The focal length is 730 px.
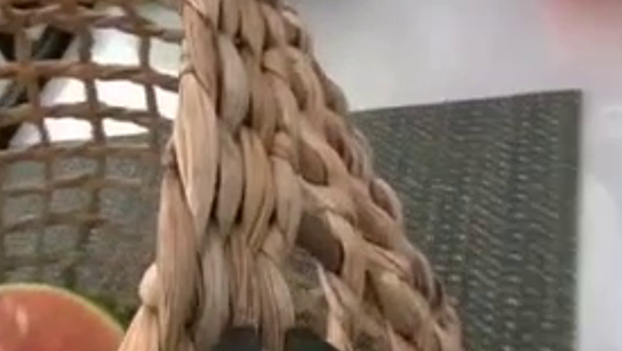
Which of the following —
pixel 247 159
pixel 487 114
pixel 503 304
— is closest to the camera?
pixel 247 159

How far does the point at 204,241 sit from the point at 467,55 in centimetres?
31.8

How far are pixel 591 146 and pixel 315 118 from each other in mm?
223

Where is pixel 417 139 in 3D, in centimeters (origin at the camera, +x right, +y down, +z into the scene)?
(5.0, -1.7, 37.2)

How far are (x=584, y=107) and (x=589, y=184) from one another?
4.6 centimetres

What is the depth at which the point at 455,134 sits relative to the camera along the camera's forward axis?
0.367 metres

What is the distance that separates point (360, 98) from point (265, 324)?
0.304 meters

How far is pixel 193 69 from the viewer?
12.2 cm

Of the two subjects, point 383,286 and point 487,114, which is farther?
point 487,114

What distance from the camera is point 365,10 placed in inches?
18.05

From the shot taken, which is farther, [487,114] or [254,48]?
[487,114]

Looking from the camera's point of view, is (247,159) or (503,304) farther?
(503,304)

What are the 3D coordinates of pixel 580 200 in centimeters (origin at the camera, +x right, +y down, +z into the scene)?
(10.9, 1.1, 32.2)

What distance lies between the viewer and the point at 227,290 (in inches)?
4.26

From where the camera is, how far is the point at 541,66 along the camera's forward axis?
1.249ft

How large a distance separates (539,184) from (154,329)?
0.264 meters

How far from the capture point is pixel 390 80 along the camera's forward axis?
0.410 metres

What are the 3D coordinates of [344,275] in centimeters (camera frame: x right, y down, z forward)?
(0.6, 1.9, 13.8)

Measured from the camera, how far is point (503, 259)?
31.3 centimetres

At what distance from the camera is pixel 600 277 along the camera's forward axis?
11.67 inches

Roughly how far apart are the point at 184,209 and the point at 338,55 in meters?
0.340

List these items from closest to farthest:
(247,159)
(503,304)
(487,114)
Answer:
(247,159) < (503,304) < (487,114)

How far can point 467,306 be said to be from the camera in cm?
30.3
